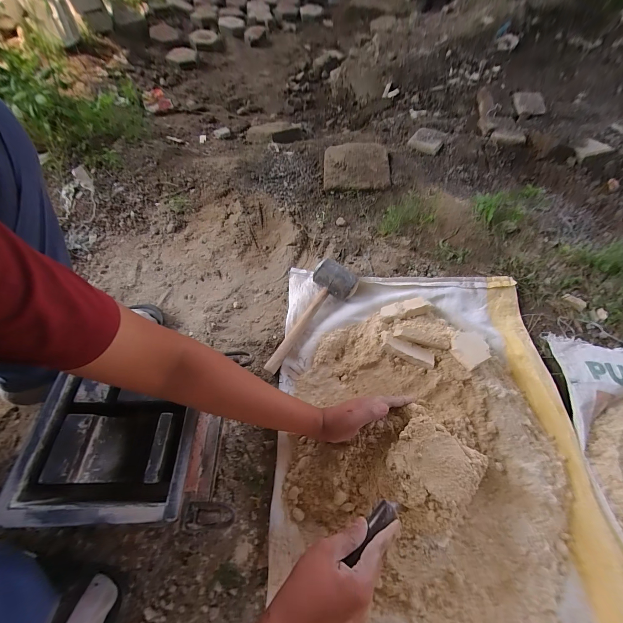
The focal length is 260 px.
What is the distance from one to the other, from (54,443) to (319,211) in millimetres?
744

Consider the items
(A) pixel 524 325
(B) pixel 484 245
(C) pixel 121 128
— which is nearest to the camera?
(A) pixel 524 325

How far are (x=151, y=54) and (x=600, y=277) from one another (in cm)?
251.2

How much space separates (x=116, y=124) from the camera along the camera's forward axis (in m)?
0.891

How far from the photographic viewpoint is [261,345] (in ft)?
1.936

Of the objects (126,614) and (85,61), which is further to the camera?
(85,61)

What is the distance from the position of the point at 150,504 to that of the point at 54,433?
0.636 feet

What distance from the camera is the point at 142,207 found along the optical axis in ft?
2.674

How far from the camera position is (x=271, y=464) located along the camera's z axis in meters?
0.478

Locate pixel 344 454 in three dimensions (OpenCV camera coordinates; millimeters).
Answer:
(55, 237, 436)

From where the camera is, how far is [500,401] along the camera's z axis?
1.536ft

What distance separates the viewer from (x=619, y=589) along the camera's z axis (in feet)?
1.221

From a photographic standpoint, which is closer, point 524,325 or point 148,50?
point 524,325

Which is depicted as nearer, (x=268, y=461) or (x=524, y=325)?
(x=268, y=461)

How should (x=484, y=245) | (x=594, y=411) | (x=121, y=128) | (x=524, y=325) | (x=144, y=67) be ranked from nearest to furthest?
(x=594, y=411) → (x=524, y=325) → (x=484, y=245) → (x=121, y=128) → (x=144, y=67)

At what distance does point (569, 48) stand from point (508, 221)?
4.780 feet

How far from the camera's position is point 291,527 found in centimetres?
42.5

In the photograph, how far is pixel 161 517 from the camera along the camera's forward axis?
13.47 inches

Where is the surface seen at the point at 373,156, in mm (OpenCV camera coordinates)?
(193, -480, 813)

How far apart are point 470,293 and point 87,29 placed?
252.6cm

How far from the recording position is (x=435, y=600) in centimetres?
38.0

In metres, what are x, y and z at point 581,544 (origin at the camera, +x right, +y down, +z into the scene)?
(0.424, 0.365, 0.413)

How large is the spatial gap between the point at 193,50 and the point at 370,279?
2126 mm
